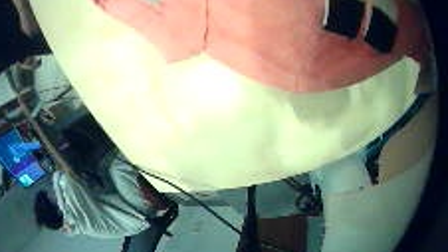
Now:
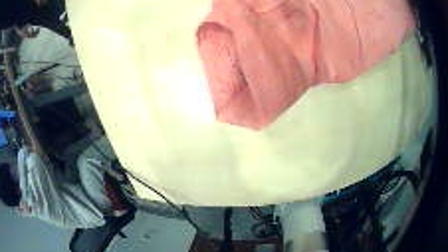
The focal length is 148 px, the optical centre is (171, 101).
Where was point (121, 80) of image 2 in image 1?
[99, 75]
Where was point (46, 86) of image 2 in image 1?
[68, 111]
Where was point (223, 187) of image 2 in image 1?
[235, 163]
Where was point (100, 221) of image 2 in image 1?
[144, 224]
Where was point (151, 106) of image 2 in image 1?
[130, 91]
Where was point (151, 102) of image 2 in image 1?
[128, 86]
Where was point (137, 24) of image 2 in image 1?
[92, 17]
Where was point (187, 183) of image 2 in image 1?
[196, 167]
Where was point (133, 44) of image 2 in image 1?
[95, 36]
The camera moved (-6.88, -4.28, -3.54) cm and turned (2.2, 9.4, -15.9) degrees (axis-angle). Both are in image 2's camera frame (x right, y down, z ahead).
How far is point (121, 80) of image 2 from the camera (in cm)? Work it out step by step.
Same point in image 1: (99, 75)
Lens distortion: too large to triangulate
Depth by eye ≈ 28.7 cm
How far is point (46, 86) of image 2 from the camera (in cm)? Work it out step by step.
Same point in image 1: (68, 111)
Lens distortion: too large to triangulate
Depth by eye ≈ 193.5 cm
